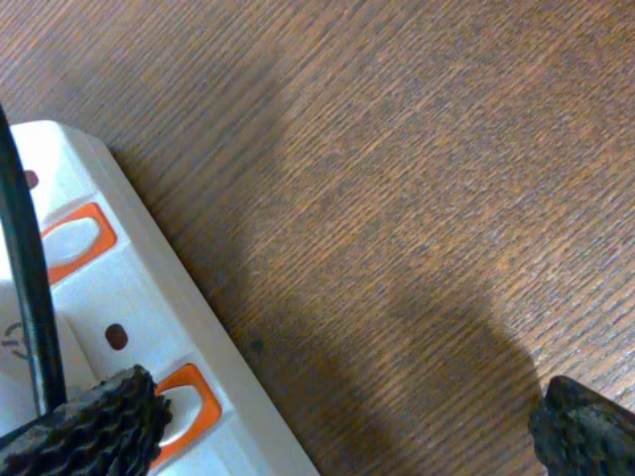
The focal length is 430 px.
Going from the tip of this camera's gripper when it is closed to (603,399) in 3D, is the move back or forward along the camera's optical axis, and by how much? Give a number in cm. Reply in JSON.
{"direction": "back", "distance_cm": 2.1}

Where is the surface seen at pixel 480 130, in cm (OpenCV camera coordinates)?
(4.4, -2.9, 11.2)

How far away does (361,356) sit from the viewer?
115 millimetres

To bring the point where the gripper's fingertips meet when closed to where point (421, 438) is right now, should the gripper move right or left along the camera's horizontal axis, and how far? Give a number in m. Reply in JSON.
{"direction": "right", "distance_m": 0.019}

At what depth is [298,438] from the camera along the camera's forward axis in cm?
11.7

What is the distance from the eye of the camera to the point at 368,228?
119 mm

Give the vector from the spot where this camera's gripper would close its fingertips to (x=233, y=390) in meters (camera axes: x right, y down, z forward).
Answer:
(-0.028, 0.003, 0.014)

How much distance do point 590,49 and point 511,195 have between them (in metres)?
0.04

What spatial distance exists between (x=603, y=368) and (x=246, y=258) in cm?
9.8

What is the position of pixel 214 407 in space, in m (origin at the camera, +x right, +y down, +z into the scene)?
(-0.024, 0.040, 0.103)

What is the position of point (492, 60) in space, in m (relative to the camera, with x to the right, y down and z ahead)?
(0.048, -0.049, 0.113)

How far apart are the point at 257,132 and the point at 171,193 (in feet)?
0.11

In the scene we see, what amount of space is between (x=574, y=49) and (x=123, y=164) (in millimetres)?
143

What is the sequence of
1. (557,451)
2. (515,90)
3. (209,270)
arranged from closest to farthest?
(557,451)
(515,90)
(209,270)

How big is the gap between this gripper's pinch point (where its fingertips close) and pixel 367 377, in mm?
20

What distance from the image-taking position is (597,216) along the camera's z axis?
100mm

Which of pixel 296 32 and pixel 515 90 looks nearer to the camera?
pixel 515 90

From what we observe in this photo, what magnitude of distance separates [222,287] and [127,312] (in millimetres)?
28

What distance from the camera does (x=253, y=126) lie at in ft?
0.45

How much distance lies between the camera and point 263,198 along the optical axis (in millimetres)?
132

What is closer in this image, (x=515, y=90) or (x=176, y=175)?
(x=515, y=90)

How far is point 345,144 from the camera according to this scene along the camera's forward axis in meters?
0.12

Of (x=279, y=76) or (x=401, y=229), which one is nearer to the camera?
(x=401, y=229)

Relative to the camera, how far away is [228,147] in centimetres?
13.9

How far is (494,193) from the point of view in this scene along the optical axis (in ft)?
0.36

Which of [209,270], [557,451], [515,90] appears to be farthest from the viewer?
[209,270]
